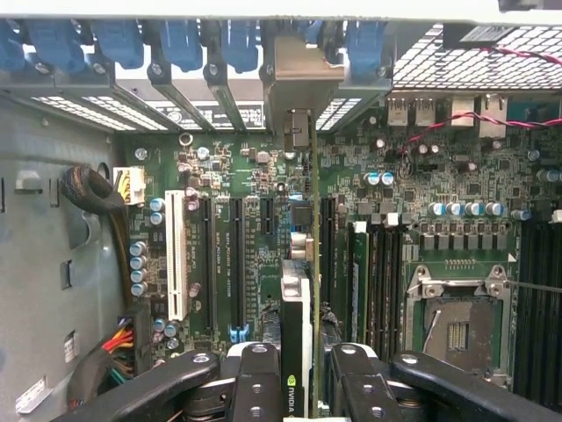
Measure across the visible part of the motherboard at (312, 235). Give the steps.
Actual size ≈ 27.4 cm
Endpoints: (130, 223), (519, 250)
Size in pixels = √((519 - 130)² + (250 - 223)²) = 390 px
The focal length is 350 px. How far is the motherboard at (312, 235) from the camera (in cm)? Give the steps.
Distance from the camera = focal length · actual size / size in pixels = 350 · 27.4 / 390 = 24.6 cm
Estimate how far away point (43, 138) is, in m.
0.16
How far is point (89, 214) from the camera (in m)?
0.19
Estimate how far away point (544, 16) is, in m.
0.09
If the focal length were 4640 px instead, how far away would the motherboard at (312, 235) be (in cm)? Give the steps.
Distance from the camera = focal length · actual size / size in pixels = 4640 · 27.4 / 390 = 326.0 cm
